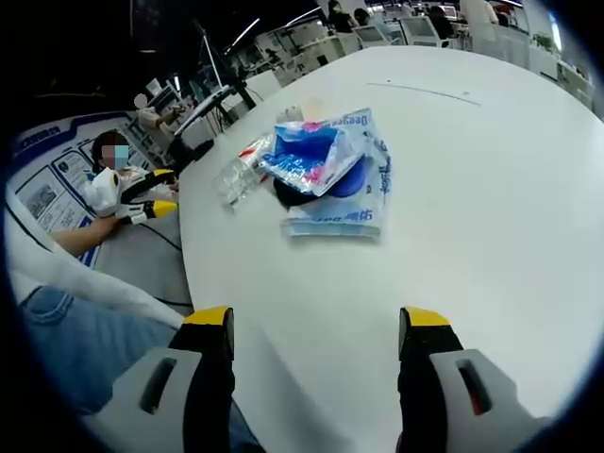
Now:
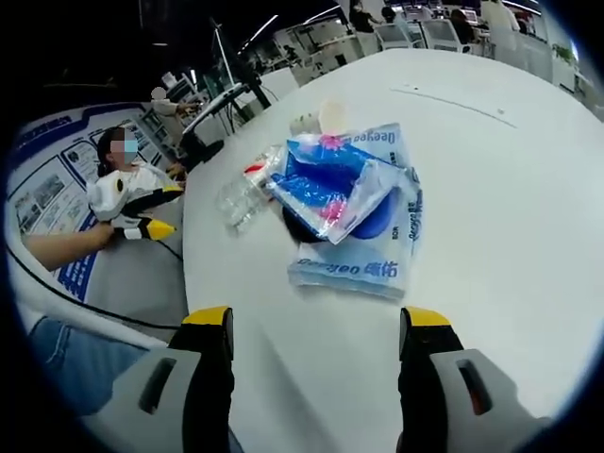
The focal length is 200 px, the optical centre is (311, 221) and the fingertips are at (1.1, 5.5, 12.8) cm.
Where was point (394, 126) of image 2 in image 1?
[366, 111]
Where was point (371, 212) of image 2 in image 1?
[347, 172]
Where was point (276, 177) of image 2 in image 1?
[267, 157]
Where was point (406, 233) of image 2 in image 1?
[378, 188]
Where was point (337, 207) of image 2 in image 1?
[318, 170]
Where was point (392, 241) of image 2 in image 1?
[366, 195]
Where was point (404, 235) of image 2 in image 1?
[376, 189]
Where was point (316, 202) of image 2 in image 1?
[301, 170]
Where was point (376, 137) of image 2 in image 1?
[351, 121]
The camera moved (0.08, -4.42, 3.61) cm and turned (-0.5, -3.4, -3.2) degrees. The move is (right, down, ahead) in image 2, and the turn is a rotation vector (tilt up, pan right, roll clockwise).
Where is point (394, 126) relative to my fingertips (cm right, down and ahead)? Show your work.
Match in image 1: (366, 111)
Lens distortion: too large to triangulate
Estimated depth ≈ 23.4 cm
Right of the camera ≈ 11.4 cm
Down from the camera ≈ -12.9 cm
Offset = (right, down, depth) − fingertips = (11.4, -12.9, 23.4) − (1.1, 5.5, 12.8) = (10.3, -18.4, 10.6) cm
Between the fingers? no
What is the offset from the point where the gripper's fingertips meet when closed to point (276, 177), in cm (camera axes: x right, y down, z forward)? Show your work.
Match in image 1: (267, 157)
Lens distortion: too large to triangulate
Estimated depth ≈ 24.0 cm
Right of the camera ≈ -4.3 cm
Down from the camera ≈ -5.4 cm
Offset = (right, down, depth) − fingertips = (-4.3, -5.4, 24.0) − (1.1, 5.5, 12.8) = (-5.4, -10.9, 11.2) cm
Between the fingers? no
